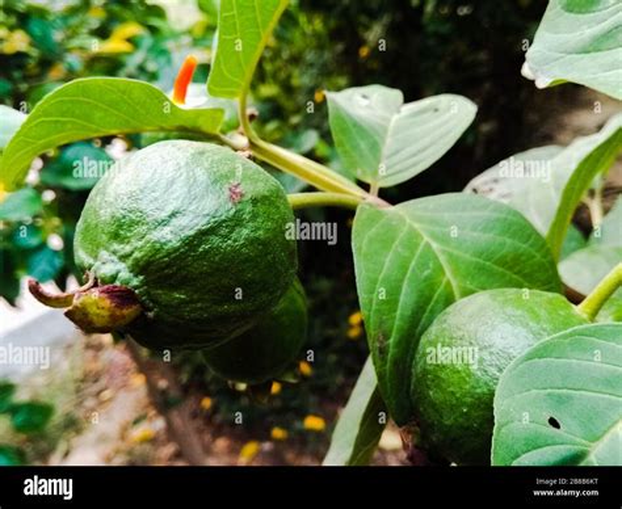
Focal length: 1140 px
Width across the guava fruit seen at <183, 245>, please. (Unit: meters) I'd estimate 0.060 m.
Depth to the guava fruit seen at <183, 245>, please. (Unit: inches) Depth: 11.0 in.
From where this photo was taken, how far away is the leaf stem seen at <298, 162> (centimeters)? The depth is 35.0 cm.
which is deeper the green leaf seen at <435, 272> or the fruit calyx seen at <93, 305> The green leaf, by depth.
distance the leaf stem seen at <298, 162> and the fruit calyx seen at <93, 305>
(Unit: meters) Around 0.099 m, point to point.
